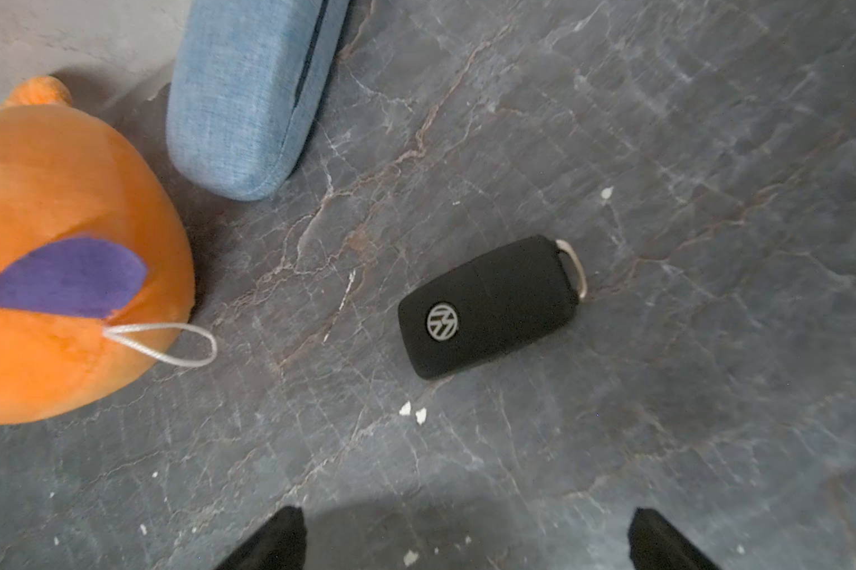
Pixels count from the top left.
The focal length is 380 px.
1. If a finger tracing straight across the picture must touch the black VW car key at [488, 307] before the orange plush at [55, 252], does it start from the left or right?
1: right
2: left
1
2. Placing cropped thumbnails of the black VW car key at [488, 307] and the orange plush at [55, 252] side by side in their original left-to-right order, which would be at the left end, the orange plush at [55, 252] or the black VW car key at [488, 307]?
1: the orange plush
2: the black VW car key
1
